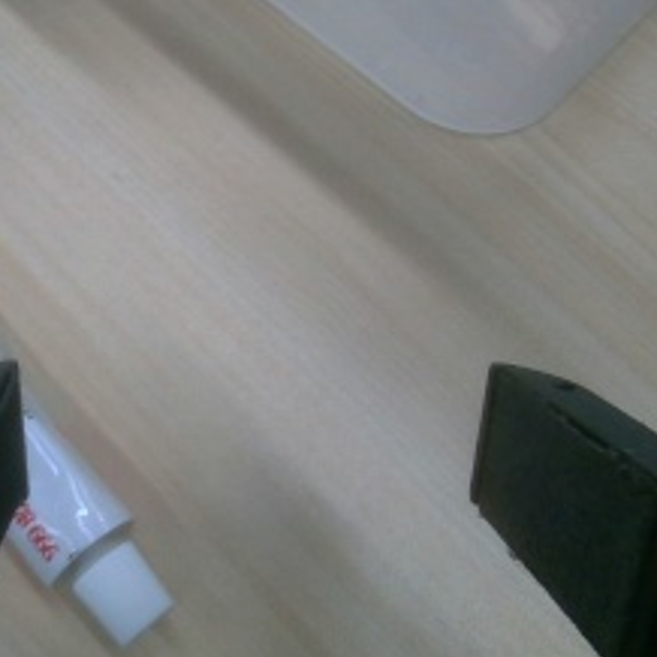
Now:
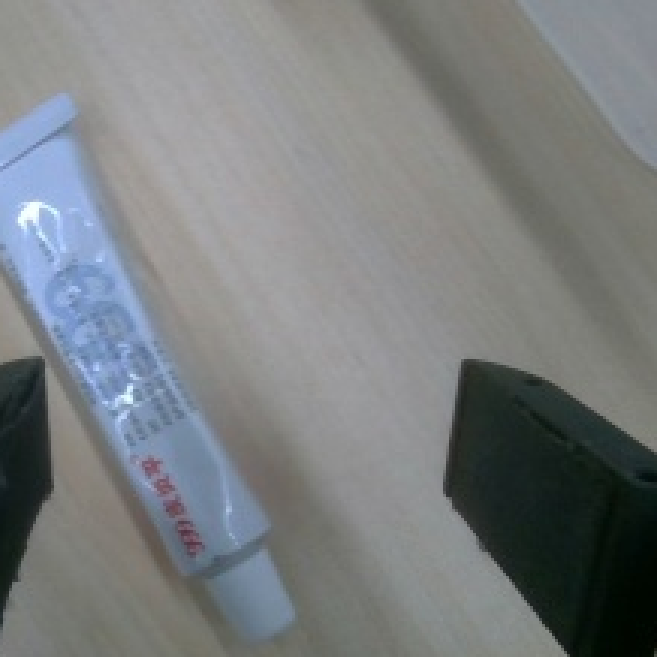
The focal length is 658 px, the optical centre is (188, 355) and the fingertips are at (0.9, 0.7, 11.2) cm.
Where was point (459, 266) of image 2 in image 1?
[286, 247]
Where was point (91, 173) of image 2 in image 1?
out of view
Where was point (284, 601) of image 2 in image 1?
[157, 589]
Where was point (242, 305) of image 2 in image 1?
[82, 321]
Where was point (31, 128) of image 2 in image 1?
out of view
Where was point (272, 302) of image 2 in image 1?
[111, 313]
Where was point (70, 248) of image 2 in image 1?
out of view
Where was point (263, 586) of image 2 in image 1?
[131, 578]
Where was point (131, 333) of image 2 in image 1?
out of view
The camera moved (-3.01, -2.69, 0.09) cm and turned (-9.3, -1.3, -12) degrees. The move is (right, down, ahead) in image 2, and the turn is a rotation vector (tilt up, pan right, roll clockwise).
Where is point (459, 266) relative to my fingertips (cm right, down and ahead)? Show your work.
In image 1: (286, 247)
Lens distortion: small
With the camera's turn undone = (286, 247) rotated by (9.3, 1.3, 12) degrees = (338, 159)
Shift in x = 338 - 459 = -121 px
Pixels from centre = 338 - 188 = 150 px
Depth = (focal length * move right - pixels from centre * move ahead) / shift = (658 * (-3.01) - 150 * 0.09) / (-121) = (-1980.58 - 13.5) / (-121) = -1994.08 / (-121) = 16.5 cm
Right of the camera = (x - centre x) * depth / focal length = (459 - 188) * 16.5 / 658 = 6.8 cm
Down from the camera = (y - centre y) * depth / focal length = (266 - 355) * 16.5 / 658 = -2.2 cm
Offset = (right, down, depth) - fingertips = (6.8, -2.2, 16.5) - (0.9, 0.7, 11.2) = (5.9, -2.9, 5.3) cm
If I closed now, would that point be between the fingertips? no
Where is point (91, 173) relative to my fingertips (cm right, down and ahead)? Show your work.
In image 1: out of view, so can't triangulate
Depth by eye: about 15.6 cm
Right of the camera = (x - centre x) * depth / focal length = (91 - 188) * 15.6 / 658 = -2.3 cm
Down from the camera = (y - centre y) * depth / focal length = (173 - 355) * 15.6 / 658 = -4.3 cm
Offset = (right, down, depth) - fingertips = (-2.3, -4.3, 15.6) - (0.9, 0.7, 11.2) = (-3.2, -5.0, 4.4) cm
If I closed now, would that point be between the fingertips? no
